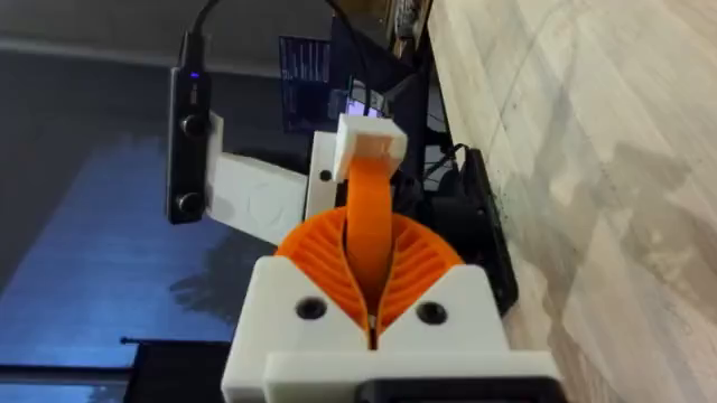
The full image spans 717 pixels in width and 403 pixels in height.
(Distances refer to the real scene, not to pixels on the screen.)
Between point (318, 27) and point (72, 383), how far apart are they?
2635mm

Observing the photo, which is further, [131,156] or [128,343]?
[131,156]

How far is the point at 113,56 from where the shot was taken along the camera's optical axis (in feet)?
9.881

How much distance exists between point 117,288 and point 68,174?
83.3 centimetres

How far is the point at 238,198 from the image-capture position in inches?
12.69

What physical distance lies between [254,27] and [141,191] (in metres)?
1.471

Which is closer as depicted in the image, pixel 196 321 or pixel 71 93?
pixel 196 321

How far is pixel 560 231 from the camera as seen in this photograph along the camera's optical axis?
320 mm

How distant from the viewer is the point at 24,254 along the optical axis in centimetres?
212.2

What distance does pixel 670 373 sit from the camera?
0.212 meters

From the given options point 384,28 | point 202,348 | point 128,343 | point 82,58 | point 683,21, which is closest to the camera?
point 683,21

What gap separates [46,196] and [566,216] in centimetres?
279.0

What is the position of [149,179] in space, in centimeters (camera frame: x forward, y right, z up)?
(249.5, -130.2, 9.8)

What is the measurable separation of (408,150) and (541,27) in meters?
0.512

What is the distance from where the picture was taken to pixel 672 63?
0.747 feet

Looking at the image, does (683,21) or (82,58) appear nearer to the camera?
(683,21)

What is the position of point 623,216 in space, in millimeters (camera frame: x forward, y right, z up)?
(255, 162, -13)

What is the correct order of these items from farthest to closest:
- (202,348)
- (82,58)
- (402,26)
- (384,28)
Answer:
(82,58)
(384,28)
(202,348)
(402,26)

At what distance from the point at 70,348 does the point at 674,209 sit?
2.401m

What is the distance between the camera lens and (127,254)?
2199 mm

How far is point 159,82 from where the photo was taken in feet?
9.729

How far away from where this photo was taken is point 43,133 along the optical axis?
8.312ft

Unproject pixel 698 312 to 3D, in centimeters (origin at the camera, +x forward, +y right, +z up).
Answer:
(20.0, 16.4, -5.7)
